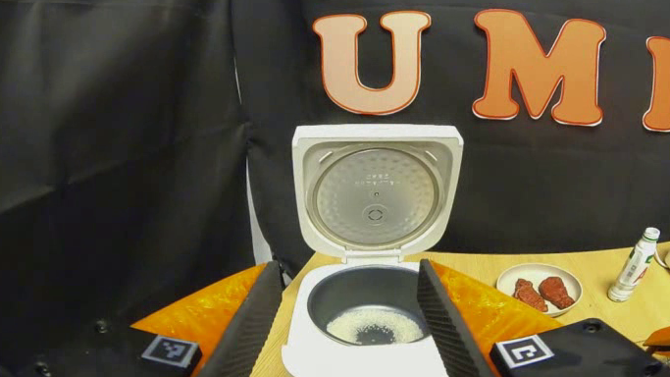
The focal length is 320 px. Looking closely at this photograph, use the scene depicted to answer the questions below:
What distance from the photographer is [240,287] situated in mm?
128

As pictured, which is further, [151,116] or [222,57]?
[222,57]

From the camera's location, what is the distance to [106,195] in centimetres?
54.3

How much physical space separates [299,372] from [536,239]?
2.449 feet

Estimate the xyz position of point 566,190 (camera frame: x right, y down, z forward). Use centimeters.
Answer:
(58.9, 3.4, 65.0)

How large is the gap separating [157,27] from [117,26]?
0.127 metres

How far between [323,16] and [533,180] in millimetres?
766

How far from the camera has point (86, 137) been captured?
0.471 m

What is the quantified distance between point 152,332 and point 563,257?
0.884 meters

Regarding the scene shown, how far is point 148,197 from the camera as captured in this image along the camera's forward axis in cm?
66.6

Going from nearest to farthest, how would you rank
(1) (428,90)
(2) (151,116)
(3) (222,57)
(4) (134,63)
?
(4) (134,63) < (2) (151,116) < (1) (428,90) < (3) (222,57)

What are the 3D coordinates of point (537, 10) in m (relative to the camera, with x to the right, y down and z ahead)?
(0.480, -0.452, 0.510)

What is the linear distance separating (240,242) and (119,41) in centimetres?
80.6

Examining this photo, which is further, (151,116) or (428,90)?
(428,90)

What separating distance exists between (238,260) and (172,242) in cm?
33.6

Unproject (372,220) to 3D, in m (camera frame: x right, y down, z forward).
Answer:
(0.059, 0.059, 0.500)

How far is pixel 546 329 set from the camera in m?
0.080

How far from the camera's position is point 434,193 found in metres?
0.460

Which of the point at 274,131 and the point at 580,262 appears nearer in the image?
the point at 580,262

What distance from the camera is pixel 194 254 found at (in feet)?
2.751

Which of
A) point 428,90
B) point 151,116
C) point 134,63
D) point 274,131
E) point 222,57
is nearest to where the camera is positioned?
point 134,63

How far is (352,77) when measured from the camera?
2.637ft

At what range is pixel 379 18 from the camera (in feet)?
2.300
